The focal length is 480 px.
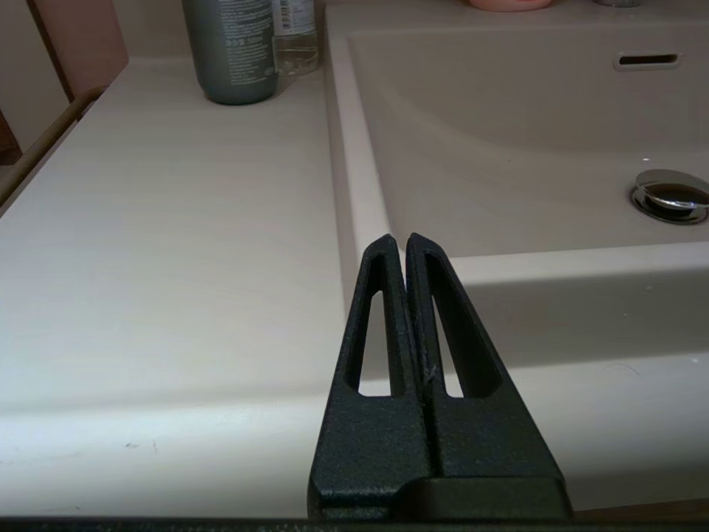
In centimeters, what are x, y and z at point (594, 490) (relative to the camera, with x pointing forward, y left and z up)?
(20.6, -10.6, -9.8)

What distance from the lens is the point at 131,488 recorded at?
0.177 meters

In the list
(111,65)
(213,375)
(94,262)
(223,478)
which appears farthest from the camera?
(111,65)

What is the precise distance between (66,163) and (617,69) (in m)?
0.496

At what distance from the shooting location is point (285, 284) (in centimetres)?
26.3

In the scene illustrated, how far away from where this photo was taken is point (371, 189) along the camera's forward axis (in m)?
0.214

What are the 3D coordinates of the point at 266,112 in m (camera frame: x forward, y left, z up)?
(0.426, 0.078, 0.135)

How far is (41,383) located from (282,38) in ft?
1.262

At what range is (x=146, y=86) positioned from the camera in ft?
1.543

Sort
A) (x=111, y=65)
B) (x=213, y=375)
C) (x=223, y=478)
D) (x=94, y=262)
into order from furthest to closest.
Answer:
(x=111, y=65)
(x=94, y=262)
(x=213, y=375)
(x=223, y=478)

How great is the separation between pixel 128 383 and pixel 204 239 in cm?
10.6

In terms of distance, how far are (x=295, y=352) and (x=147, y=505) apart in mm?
86

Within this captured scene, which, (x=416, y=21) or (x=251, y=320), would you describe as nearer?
(x=251, y=320)

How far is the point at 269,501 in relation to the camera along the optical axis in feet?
0.593

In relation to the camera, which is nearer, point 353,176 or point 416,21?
point 353,176

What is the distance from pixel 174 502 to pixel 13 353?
0.117m

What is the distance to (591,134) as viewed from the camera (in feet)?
1.592

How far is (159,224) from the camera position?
30.3 cm

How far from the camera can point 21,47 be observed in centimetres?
51.2

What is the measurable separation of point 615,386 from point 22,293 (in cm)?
30.0

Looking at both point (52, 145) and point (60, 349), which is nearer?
point (60, 349)

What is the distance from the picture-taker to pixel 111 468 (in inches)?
7.05

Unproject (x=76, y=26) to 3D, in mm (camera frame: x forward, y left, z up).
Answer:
(519, 301, 259)
